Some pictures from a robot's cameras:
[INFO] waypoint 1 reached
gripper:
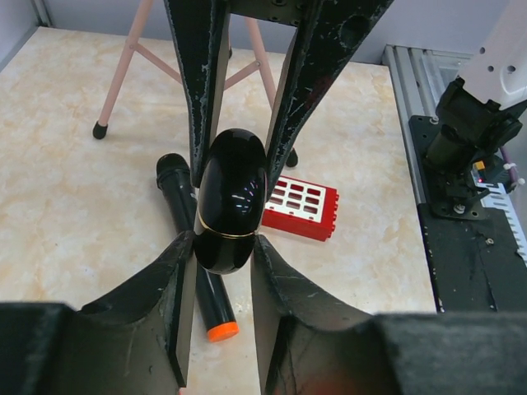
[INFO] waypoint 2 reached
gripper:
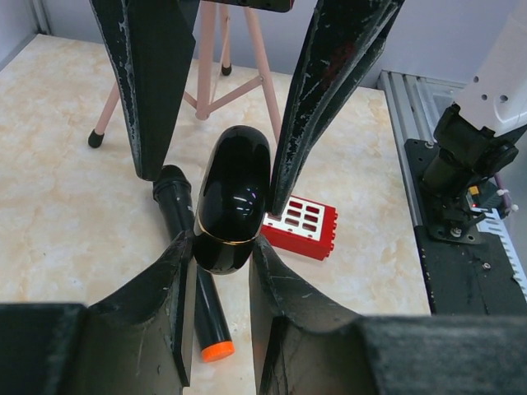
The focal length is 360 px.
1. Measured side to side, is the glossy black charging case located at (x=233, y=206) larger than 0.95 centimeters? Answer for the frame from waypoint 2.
yes
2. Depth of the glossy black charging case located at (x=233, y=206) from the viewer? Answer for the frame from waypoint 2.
Depth: 11.3 centimeters.
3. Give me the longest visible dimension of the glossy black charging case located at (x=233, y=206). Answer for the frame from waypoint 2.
I'd put the glossy black charging case located at (x=233, y=206) at 5.6 centimeters.
